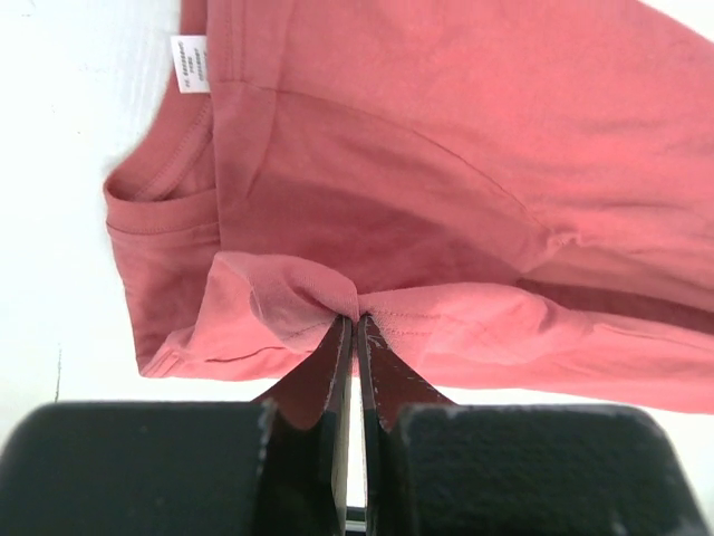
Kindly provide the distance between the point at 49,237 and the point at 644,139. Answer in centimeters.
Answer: 35.6 cm
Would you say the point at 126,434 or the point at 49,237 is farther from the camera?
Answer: the point at 49,237
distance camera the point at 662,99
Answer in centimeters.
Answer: 26.2 cm
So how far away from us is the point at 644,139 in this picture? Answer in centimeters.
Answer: 26.9 cm
